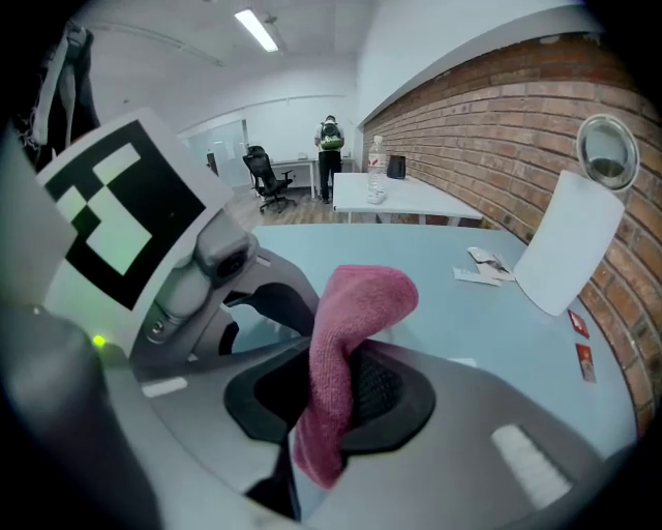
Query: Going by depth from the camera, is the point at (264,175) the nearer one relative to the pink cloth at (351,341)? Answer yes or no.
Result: no
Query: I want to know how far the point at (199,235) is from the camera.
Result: 5 centimeters from the camera.
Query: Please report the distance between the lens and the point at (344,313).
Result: 9 centimeters, roughly.
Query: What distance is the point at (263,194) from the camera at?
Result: The camera is 225 centimeters from the point at (263,194).
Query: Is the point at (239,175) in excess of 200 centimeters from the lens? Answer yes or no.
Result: yes
